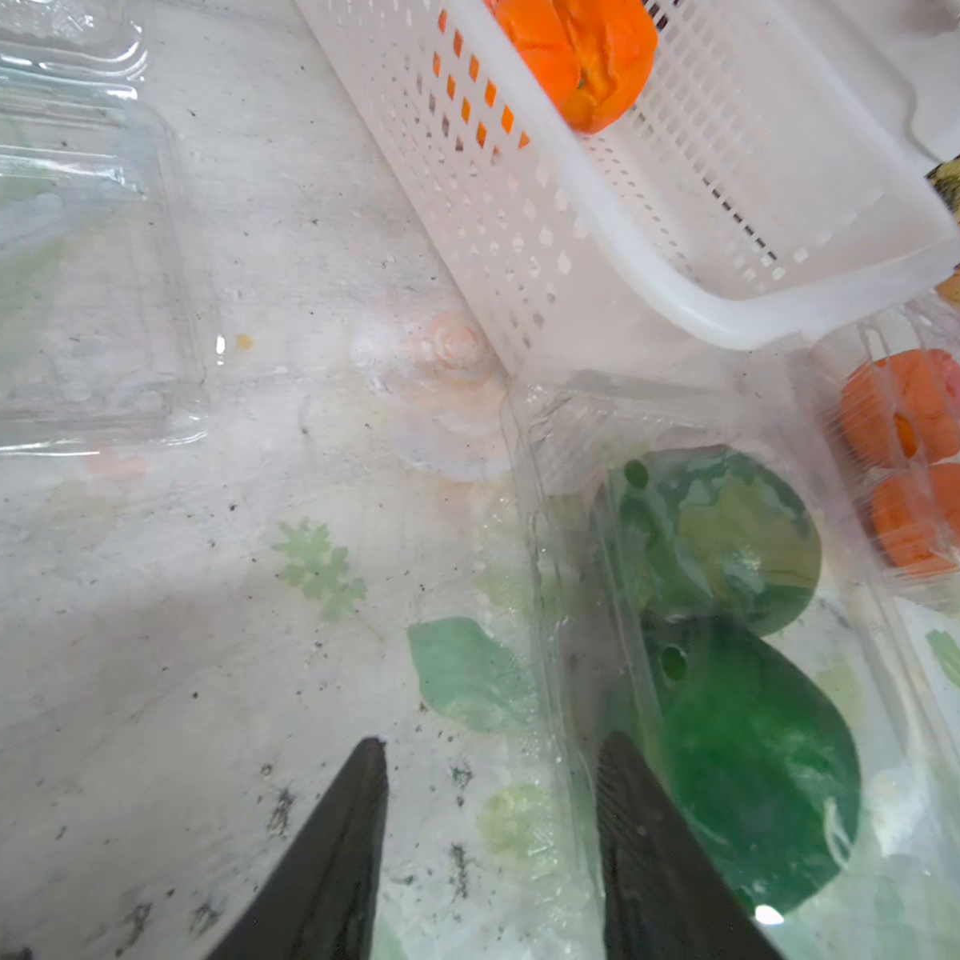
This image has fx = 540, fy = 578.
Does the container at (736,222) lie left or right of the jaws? Right
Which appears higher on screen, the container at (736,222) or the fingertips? The container at (736,222)
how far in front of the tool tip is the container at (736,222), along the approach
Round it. 31cm
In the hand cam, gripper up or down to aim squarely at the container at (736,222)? Up
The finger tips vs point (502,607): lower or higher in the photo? Lower
